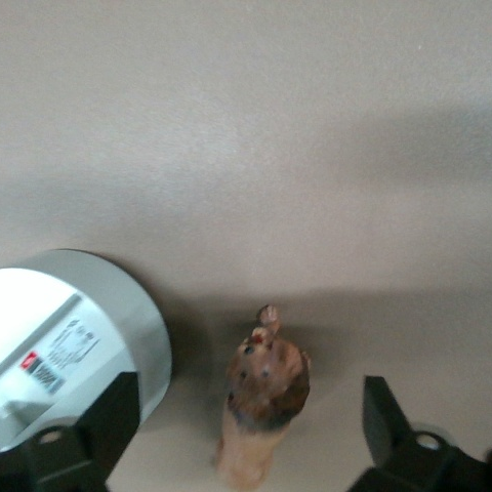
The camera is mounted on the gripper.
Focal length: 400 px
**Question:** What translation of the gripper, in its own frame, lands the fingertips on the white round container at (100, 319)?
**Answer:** 74 mm to the left; 27 mm up; 28 mm forward

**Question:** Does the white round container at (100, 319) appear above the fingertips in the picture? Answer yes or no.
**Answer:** yes

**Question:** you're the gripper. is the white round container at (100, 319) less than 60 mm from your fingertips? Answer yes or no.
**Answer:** no

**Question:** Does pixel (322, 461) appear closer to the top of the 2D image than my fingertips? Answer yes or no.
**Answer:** no

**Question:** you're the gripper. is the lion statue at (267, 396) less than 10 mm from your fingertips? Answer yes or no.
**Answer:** no

